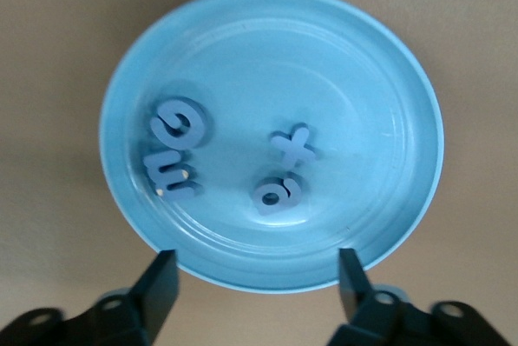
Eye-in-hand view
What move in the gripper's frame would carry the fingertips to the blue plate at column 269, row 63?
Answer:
0.5 cm to the right, 9.8 cm up, 3.9 cm forward
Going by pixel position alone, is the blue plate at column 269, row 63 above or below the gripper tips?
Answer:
above
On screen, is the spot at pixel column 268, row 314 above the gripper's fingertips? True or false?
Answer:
false
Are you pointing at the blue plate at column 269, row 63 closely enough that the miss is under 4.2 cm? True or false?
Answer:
false
